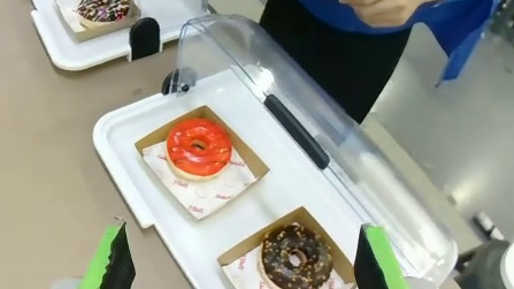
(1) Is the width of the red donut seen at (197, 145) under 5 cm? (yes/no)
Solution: No.
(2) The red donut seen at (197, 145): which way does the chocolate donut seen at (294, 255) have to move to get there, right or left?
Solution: Left.
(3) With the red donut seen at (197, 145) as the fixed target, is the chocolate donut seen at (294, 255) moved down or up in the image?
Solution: Up.
